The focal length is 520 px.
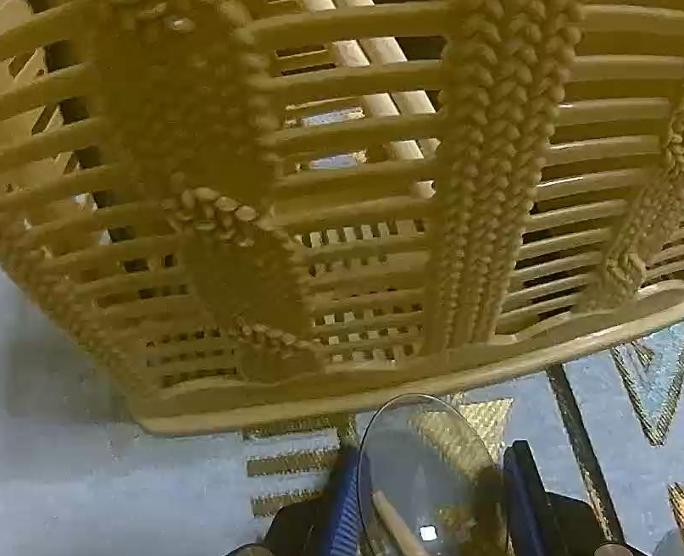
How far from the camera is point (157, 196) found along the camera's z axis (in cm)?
7.4

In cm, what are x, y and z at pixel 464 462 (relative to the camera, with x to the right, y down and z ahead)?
(3.1, 4.7, 12.5)

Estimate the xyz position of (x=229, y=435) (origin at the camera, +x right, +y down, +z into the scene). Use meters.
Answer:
(-0.032, 0.042, 0.136)

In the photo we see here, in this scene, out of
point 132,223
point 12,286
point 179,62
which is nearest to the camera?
point 179,62

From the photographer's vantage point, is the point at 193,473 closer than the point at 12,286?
Yes

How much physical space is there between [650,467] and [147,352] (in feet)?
0.433

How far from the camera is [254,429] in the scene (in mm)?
136

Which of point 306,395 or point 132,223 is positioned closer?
point 132,223

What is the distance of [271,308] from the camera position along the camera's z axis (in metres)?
0.100

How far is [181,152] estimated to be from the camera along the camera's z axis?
0.068m

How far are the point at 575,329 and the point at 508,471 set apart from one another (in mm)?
47

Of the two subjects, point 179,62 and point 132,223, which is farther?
point 132,223

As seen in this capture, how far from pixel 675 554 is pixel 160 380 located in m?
0.140

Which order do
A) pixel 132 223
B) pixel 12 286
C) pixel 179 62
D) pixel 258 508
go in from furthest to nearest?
pixel 12 286
pixel 258 508
pixel 132 223
pixel 179 62

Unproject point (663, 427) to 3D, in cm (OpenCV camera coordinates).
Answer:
(9.1, 4.2, 12.3)

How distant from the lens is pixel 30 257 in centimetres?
7.9

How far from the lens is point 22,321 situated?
168 millimetres

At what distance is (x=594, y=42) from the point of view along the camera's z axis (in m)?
0.061

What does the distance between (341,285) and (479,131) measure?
0.040 m

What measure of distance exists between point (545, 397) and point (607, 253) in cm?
4.9

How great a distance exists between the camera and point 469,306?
0.355 ft

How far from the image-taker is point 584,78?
6.4 cm

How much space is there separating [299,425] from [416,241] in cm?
6.9
